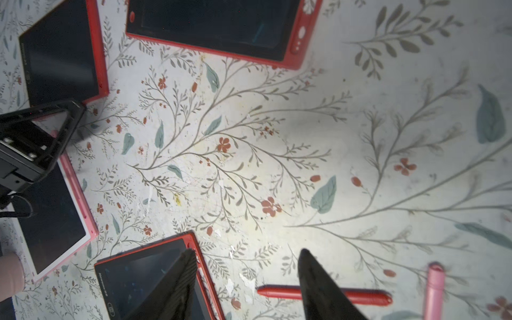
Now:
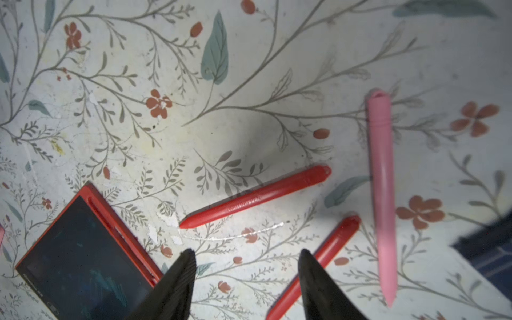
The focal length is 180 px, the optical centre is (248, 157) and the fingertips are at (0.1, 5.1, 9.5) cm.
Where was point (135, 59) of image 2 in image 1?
[264, 175]
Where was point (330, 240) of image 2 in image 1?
out of view
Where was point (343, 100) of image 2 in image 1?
[410, 259]
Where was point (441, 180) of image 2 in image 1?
out of view
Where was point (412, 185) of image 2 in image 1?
out of view
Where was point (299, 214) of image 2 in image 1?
out of view
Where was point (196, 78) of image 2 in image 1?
[305, 203]
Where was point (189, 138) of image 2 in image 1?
[286, 236]
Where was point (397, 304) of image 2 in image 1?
out of view
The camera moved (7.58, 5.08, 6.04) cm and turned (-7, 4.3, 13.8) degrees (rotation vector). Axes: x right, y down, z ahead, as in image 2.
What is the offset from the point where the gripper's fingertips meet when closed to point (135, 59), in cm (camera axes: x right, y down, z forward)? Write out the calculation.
Match in image 1: (264, 175)
Lens distortion: small
Without the rotation = (264, 175) rotated by (7, -4.3, -13.8) degrees = (252, 150)
Parallax in x = 252 − 135 = 117 px
Pixels from centre = 252 − 248 = 4 px
Depth = (focal length × move right − pixels from centre × move ahead) / parallax = (180 × 7.58 − 4 × 6.04) / 117 = (1364.4 − 24.16) / 117 = 1340.24 / 117 = 11.5 cm
Right of the camera ≈ -7.2 cm
Down from the camera ≈ -5.8 cm
Offset = (right, down, depth) − fingertips = (-7.2, -5.8, 11.5) − (0.1, 5.1, 9.5) = (-7.3, -10.9, 2.0) cm
Between the fingers? no
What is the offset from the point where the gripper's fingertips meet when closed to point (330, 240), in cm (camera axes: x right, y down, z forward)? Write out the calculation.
Match in image 1: out of view, so can't triangulate
Depth by eye ≈ 11.0 cm
Right of the camera ≈ 5.1 cm
Down from the camera ≈ 4.8 cm
Offset = (right, down, depth) − fingertips = (5.1, 4.8, 11.0) − (0.1, 5.1, 9.5) = (5.0, -0.3, 1.5) cm
Between the fingers? no
